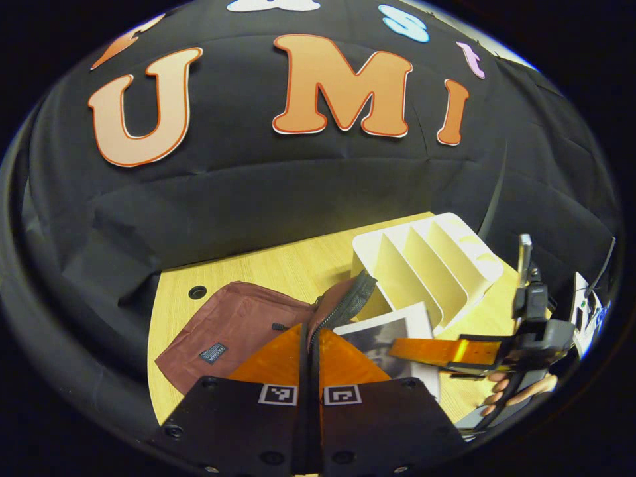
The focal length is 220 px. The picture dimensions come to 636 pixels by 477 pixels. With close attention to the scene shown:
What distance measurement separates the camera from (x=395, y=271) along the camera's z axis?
16.90 inches

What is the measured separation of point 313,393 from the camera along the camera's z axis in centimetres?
6.7

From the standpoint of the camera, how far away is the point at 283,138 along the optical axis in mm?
397

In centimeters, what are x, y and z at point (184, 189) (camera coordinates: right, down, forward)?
(-29.3, -12.7, 39.0)

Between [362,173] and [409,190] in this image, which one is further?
[409,190]

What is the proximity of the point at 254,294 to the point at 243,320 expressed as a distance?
0.218 ft

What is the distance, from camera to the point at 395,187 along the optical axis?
64.2 centimetres

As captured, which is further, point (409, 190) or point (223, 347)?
point (409, 190)

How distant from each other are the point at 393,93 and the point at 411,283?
0.504 m

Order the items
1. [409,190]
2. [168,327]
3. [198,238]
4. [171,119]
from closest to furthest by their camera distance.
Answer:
[171,119], [168,327], [198,238], [409,190]

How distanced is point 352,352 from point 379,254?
15.54 inches

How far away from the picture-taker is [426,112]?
0.443 meters

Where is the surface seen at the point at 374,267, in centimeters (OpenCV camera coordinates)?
(13.9, 7.9, 49.8)

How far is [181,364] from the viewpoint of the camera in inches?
9.22

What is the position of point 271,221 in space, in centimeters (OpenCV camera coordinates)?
(-12.6, -5.2, 55.9)

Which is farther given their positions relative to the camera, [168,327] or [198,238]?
[198,238]

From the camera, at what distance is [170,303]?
17.10 inches

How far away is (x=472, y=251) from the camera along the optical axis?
44.7 centimetres

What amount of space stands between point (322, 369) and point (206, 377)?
0.183 ft

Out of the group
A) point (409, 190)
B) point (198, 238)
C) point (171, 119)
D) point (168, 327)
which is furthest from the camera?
point (409, 190)

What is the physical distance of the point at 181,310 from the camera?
0.424 meters

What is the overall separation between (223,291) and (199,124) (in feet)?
1.261

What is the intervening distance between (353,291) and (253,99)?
41.1 centimetres
